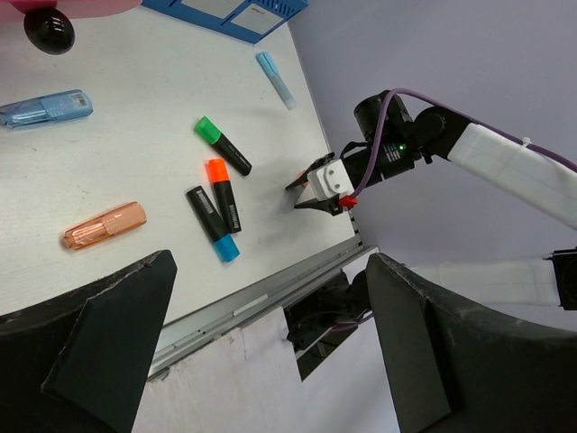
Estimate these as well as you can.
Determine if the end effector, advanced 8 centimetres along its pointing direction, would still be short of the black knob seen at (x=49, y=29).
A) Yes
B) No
A) Yes
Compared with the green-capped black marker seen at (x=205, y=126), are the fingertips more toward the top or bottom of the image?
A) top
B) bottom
B) bottom
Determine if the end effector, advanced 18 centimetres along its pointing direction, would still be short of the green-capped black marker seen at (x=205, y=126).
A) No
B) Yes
B) Yes
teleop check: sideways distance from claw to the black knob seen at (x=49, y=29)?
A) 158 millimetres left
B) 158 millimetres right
A) 158 millimetres left
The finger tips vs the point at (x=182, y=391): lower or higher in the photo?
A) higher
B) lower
A) higher
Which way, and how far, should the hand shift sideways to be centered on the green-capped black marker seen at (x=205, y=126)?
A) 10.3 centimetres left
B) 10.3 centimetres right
A) 10.3 centimetres left
